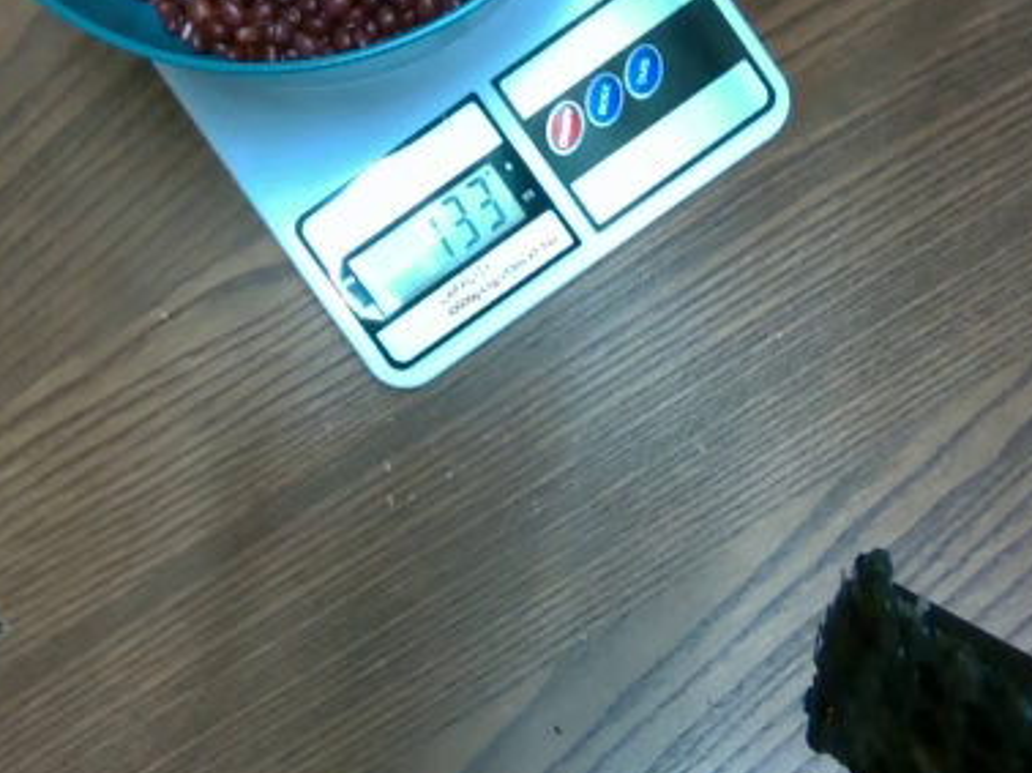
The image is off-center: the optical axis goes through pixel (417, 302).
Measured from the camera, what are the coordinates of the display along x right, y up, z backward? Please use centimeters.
[0.9, 2.1, -26.7]

